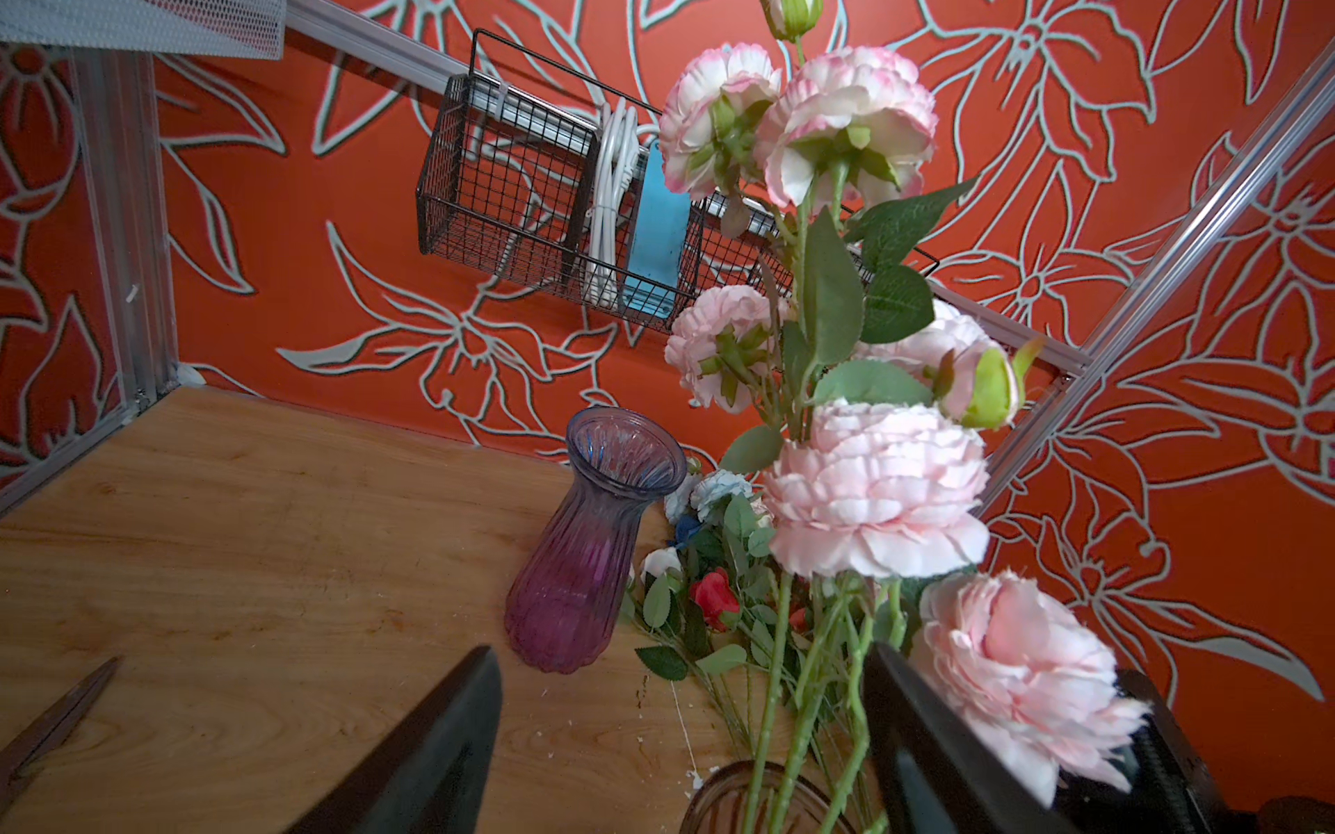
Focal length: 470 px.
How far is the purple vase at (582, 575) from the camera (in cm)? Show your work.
Physical size ≈ 22.7 cm
Opposite edges: (549, 671), (638, 415)
Size in pixels = √((638 − 549)² + (671 − 415)²) = 271 px
Depth = focal length × physical size / size in pixels = 470 × 22.7 / 271 = 39.4 cm
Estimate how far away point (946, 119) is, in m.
0.544
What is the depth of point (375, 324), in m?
0.556
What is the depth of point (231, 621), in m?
0.365
